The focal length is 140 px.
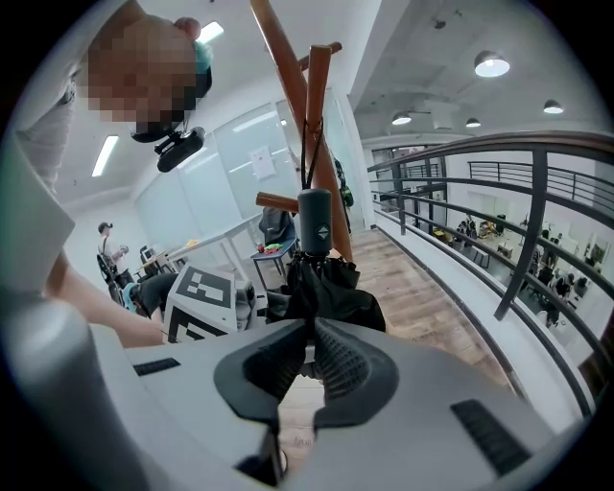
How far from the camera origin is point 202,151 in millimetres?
1907

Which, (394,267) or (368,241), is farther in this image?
(368,241)

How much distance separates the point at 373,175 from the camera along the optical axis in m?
4.53

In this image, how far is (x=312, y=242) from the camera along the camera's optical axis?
0.469ft

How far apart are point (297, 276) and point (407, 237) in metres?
1.83

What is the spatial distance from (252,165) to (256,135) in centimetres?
47.2

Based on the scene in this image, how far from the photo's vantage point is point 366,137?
144.83 inches

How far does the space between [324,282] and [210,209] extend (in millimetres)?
3005

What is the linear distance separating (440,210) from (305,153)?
290.60 inches

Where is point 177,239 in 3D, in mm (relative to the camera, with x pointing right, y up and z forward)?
(-3103, 206, 2640)

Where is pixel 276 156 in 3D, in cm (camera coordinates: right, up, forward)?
(-52.7, 139.0, 196.0)

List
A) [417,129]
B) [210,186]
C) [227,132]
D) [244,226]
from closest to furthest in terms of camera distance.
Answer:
[244,226]
[227,132]
[210,186]
[417,129]

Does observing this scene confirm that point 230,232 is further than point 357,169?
No

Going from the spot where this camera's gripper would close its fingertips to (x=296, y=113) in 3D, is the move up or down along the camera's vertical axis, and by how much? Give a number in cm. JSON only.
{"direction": "up", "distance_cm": 22.0}

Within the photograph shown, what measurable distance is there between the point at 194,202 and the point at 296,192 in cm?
204.0

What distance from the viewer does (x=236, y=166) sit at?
202.5cm

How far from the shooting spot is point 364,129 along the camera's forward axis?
3.57 meters

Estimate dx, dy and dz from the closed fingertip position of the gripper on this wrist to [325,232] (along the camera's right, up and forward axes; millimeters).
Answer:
(21, 69, 37)

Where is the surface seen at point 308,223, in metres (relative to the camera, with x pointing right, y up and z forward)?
(-0.003, 0.023, 0.139)

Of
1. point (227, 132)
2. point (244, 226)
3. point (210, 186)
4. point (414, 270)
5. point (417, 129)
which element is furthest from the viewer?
point (417, 129)

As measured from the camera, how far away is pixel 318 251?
0.14 meters

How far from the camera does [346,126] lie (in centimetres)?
169.4

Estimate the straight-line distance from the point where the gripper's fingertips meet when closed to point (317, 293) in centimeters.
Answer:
3.1

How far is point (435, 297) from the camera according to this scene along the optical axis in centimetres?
83.2

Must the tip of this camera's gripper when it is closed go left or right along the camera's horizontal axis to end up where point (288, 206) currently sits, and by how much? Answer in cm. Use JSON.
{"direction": "left", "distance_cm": 2.4}

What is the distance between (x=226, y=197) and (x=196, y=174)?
0.81 metres

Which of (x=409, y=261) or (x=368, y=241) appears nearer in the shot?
(x=409, y=261)
